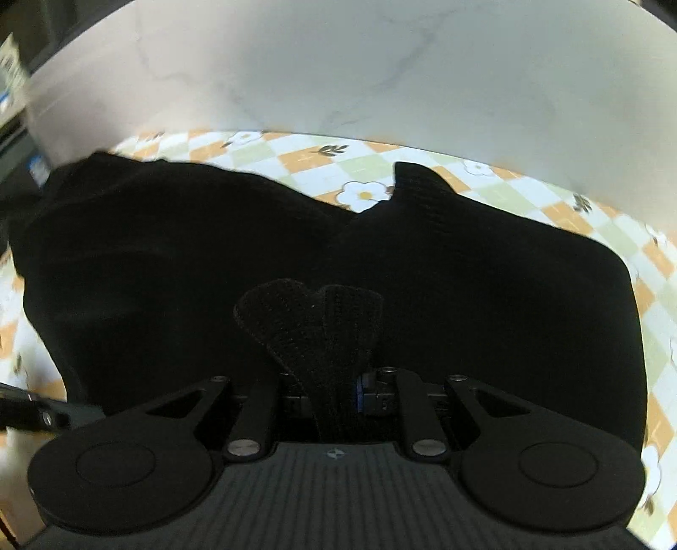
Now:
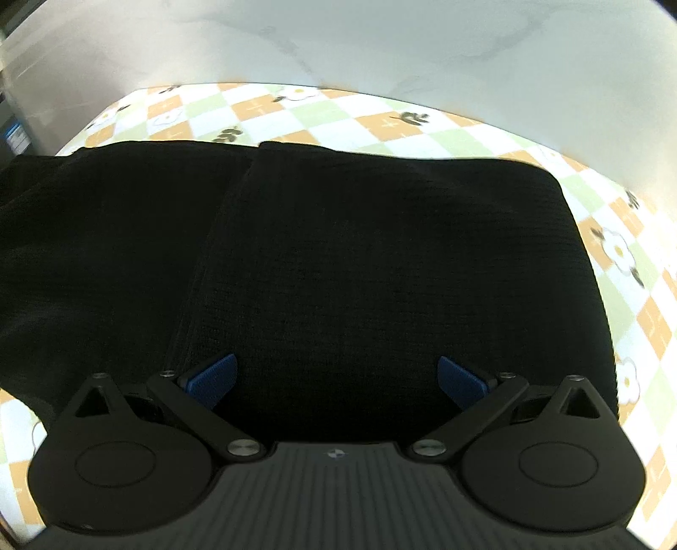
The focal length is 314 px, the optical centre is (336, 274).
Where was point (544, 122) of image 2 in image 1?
[464, 133]
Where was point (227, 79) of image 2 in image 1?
[195, 128]
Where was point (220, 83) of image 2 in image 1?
[190, 131]
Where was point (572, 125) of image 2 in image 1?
[496, 131]
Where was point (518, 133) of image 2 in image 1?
[440, 150]
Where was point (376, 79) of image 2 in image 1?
[304, 118]
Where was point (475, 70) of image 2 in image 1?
[385, 95]
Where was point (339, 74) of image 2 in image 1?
[275, 117]
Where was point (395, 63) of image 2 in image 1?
[316, 101]
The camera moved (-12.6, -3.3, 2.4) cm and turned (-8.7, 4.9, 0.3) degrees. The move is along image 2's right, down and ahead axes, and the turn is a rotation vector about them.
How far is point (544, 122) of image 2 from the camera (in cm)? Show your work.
In image 1: (464, 133)
Lens distortion: too large to triangulate
Depth ≈ 28.4 cm
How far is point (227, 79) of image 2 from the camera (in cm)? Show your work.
In image 1: (195, 128)
Lens distortion: too large to triangulate
Depth ≈ 37.9 cm
